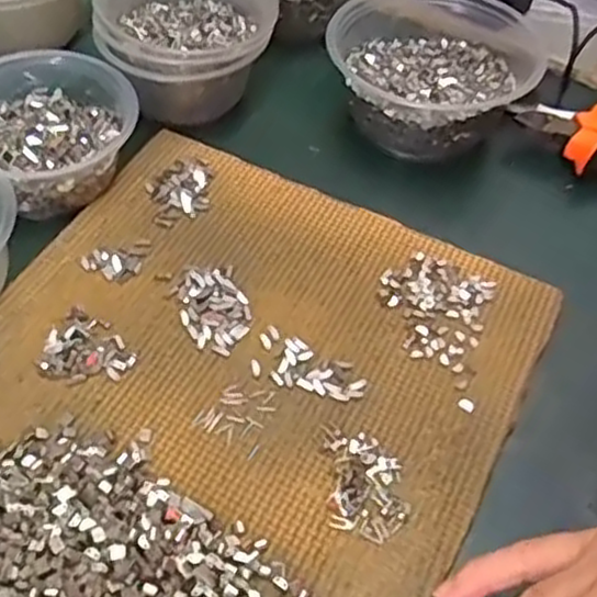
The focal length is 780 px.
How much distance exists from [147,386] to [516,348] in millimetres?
193

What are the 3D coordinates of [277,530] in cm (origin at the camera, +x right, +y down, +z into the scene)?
(-1.0, 10.2, 35.2)

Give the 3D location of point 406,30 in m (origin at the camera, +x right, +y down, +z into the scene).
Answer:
(0.086, -0.215, 0.627)

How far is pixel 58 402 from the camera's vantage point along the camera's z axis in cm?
38.4

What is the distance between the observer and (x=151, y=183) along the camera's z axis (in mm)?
479

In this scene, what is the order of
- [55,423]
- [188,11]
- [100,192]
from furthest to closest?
[188,11] → [100,192] → [55,423]

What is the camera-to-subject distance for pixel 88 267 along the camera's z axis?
0.435 m

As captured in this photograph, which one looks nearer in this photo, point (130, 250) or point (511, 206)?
point (130, 250)

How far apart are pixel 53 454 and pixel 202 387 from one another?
0.079 metres

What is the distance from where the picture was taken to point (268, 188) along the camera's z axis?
19.20 inches

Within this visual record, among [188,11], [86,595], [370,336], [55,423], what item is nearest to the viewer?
[86,595]

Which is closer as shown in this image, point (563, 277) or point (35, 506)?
point (35, 506)

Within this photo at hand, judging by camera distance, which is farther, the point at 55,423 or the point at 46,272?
the point at 46,272

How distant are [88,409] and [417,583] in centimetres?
17.0

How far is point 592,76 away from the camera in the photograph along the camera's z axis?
58.2 centimetres

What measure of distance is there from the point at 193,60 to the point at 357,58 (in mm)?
123

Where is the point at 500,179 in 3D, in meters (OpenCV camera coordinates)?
(0.135, -0.080, 0.535)

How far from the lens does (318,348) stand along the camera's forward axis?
0.415 metres

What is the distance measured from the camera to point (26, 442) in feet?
1.199

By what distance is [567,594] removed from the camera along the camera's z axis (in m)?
0.294

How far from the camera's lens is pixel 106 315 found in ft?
1.367

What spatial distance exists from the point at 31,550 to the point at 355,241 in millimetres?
244

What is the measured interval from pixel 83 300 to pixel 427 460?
0.647 ft
